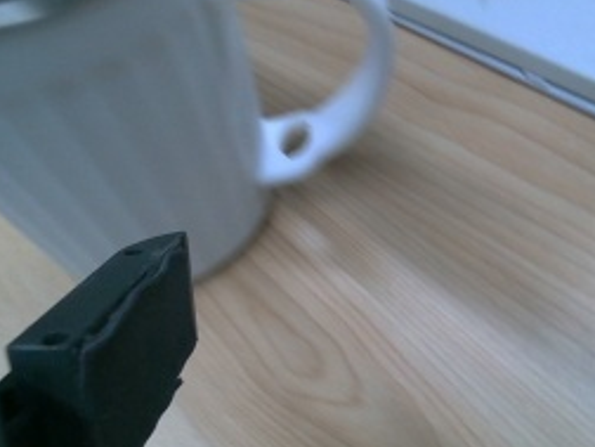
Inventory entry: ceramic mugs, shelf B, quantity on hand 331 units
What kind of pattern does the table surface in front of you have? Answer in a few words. Wood grain
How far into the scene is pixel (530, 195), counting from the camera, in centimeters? 19 cm
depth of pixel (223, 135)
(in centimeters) 15 cm
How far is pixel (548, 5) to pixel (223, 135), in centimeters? 17 cm
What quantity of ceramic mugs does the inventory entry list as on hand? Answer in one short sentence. The entry lists 331 units on hand.
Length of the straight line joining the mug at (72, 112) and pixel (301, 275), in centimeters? 9 cm
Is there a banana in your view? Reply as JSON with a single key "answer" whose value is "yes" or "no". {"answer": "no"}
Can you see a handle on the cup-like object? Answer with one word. Yes
